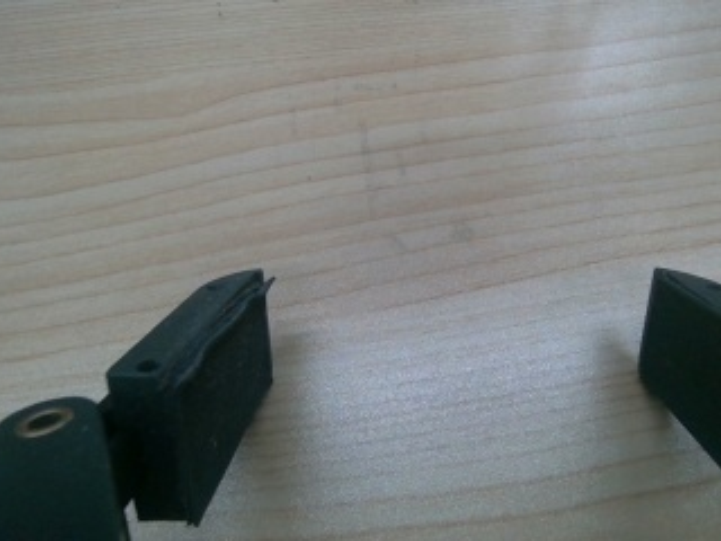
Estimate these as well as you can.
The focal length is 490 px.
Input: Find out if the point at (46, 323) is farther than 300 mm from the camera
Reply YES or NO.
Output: NO.
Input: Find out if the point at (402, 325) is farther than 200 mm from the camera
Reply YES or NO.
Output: NO.
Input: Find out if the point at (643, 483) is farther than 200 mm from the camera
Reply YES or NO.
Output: NO.
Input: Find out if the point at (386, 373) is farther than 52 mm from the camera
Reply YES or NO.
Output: YES.
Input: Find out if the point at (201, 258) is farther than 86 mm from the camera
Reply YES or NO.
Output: YES.
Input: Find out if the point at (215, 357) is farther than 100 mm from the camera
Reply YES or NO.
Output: NO.
